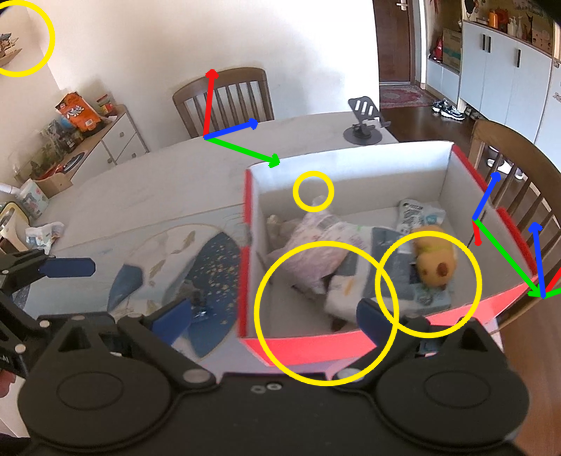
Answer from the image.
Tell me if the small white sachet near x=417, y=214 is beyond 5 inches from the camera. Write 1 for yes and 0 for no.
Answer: 1
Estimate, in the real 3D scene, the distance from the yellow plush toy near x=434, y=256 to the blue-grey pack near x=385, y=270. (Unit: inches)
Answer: 2.2 inches
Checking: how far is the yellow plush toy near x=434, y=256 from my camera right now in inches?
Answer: 8.8 inches
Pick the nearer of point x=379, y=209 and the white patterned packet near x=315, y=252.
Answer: the white patterned packet near x=315, y=252
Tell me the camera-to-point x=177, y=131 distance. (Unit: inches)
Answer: 48.4 inches
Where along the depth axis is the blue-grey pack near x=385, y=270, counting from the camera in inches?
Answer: 9.1 inches
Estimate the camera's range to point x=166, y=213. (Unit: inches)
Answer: 18.0 inches
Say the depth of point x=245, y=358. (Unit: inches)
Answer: 10.6 inches
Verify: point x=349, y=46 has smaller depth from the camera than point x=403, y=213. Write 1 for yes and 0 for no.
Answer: 0
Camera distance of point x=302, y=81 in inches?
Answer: 42.3 inches
